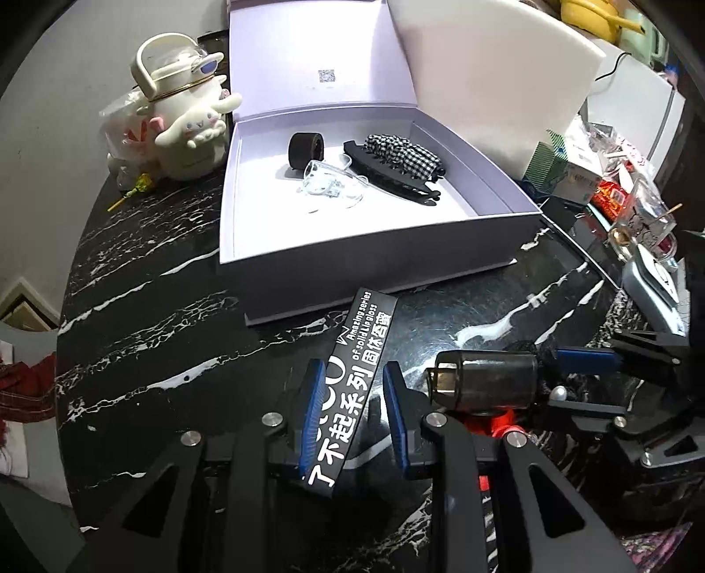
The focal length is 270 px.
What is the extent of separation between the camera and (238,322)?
0.167 m

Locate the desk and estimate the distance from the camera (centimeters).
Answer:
[132, 309], 16.7 centimeters

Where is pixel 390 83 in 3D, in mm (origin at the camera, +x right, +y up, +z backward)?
(48, 265, -255)

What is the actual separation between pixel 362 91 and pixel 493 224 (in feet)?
0.764

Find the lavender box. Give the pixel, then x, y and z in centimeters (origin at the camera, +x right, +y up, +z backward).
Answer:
(353, 247), at (0.1, 2.6, -13.8)

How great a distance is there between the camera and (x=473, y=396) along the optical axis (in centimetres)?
10.6

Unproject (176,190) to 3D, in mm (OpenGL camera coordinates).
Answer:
(-209, 129, -255)

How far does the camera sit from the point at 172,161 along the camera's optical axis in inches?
8.80

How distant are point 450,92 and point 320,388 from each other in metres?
0.344

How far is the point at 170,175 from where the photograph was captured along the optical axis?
0.244 metres

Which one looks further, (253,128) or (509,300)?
(253,128)

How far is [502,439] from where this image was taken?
2.63 inches

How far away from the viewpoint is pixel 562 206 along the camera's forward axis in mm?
264

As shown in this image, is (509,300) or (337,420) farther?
(509,300)

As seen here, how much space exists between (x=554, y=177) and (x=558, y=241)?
9.4cm

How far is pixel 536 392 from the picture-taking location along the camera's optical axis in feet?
0.374

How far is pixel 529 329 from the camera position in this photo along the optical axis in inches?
6.77

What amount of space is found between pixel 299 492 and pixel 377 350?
0.291 ft

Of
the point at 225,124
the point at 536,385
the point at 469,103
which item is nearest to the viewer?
the point at 536,385

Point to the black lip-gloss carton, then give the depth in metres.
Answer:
(353,388), 0.128 metres
